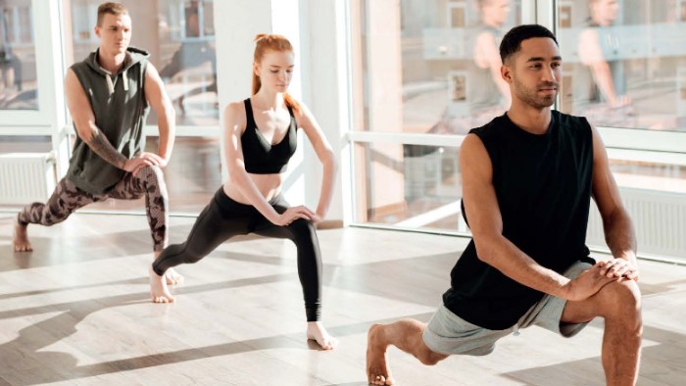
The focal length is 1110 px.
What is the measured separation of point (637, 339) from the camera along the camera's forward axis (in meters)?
2.81

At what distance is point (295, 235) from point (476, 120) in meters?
2.46

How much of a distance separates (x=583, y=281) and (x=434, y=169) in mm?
3636

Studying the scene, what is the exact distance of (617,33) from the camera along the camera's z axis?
5703 mm

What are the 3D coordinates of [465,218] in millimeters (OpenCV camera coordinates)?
(337, 71, 3053)

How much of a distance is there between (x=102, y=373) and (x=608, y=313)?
6.12 ft

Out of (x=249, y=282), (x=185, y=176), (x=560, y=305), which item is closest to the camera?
(x=560, y=305)

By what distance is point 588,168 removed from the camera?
3.03 meters

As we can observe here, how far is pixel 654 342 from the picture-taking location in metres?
4.03

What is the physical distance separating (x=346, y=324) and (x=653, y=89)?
222 centimetres

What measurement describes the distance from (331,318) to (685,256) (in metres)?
1.94

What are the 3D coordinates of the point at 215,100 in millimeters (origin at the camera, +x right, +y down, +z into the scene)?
(-839, -607, 7305)

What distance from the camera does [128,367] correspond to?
3938 millimetres

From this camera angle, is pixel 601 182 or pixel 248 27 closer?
pixel 601 182

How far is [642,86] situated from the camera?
5672 millimetres

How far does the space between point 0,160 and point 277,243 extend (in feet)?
8.41

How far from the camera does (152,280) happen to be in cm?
490

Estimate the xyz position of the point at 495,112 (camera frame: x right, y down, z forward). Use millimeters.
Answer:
(849, -450, 6203)

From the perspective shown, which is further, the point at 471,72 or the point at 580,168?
the point at 471,72

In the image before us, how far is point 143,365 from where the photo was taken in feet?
13.0

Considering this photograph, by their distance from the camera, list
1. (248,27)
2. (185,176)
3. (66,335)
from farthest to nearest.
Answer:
(185,176), (248,27), (66,335)

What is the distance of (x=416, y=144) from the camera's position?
6.52 meters

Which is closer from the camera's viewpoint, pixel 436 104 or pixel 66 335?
pixel 66 335
